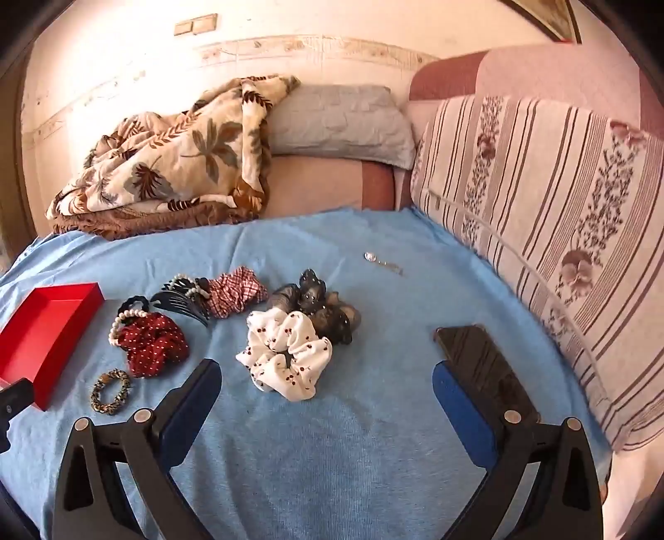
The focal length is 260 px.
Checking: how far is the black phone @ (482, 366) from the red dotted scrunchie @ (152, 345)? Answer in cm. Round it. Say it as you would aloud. Thirty-six centimetres.
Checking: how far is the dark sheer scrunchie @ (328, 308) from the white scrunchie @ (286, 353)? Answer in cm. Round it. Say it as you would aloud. Six centimetres.
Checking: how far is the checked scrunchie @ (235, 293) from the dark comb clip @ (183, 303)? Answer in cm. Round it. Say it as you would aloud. Seven centimetres.
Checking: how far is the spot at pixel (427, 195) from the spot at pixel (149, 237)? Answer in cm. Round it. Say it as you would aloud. Sixty-eight centimetres.
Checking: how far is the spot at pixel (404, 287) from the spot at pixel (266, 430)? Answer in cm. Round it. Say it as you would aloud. Twenty-seven centimetres.
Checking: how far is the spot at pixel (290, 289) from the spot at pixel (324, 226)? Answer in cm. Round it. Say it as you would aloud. Thirty centimetres.
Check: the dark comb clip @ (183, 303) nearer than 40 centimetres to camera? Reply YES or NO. YES.
